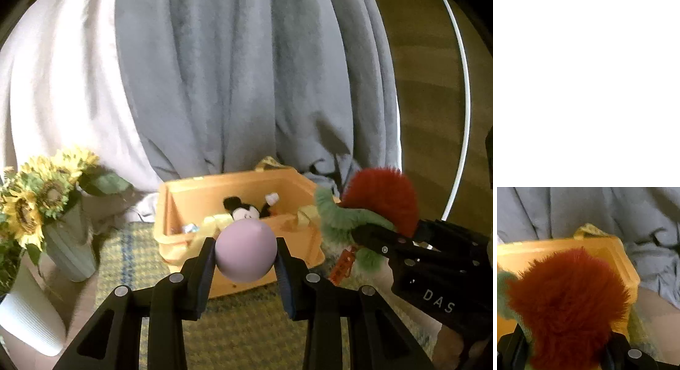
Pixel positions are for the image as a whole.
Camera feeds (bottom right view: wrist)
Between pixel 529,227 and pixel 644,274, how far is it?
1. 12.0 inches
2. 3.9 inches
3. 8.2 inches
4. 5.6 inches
1.

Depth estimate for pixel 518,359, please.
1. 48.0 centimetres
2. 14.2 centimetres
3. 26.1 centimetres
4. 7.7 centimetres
4.

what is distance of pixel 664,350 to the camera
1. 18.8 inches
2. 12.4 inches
2.

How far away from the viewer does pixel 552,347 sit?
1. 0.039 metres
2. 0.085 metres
2.

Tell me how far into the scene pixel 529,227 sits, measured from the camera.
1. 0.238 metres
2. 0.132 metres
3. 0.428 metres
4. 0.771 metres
3.

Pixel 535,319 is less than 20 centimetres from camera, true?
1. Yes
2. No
1.

